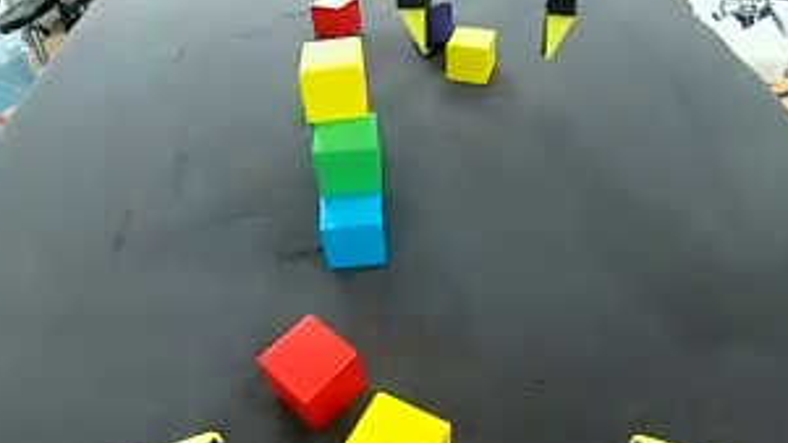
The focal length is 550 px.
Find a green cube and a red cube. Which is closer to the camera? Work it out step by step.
Green cube: at (341, 145), depth ≈ 25.7 cm
Red cube: at (312, 368), depth ≈ 21.5 cm
Depths: 21.5 < 25.7
Closer: red cube
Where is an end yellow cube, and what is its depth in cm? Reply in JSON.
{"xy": [469, 53], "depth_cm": 37.7}
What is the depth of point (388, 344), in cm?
25.3
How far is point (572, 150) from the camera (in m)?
0.340
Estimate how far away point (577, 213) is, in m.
0.303
